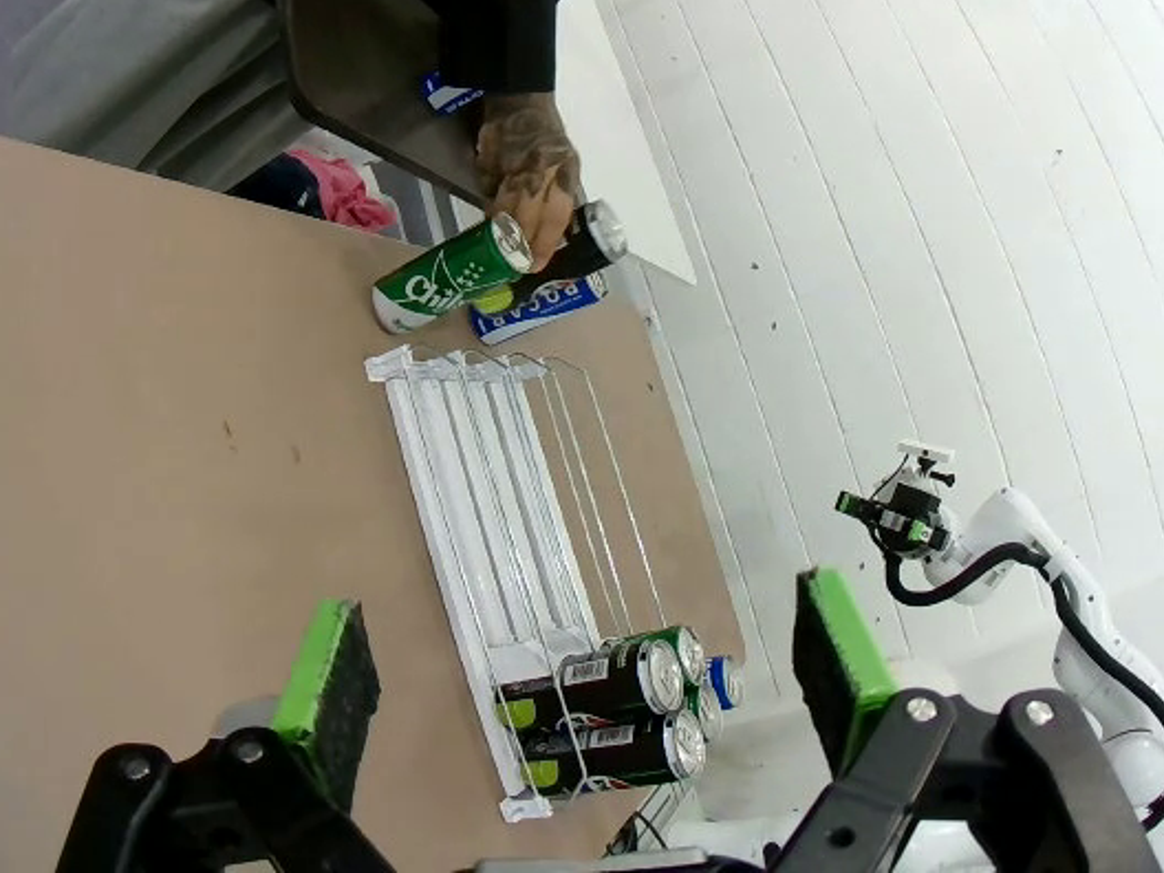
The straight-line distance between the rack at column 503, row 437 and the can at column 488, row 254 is 21.1 cm.
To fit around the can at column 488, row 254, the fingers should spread 4.9 cm.
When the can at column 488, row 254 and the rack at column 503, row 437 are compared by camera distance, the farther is the rack.
